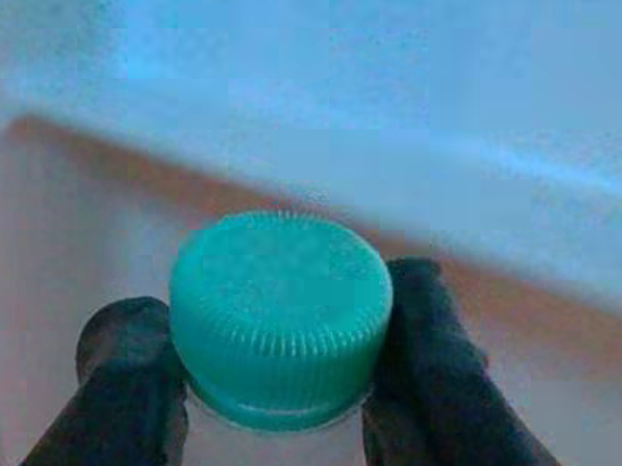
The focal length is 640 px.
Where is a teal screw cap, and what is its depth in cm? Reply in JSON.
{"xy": [279, 317], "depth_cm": 7.7}
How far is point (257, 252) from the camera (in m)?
0.086
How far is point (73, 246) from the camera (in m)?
0.318
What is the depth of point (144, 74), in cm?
27.7
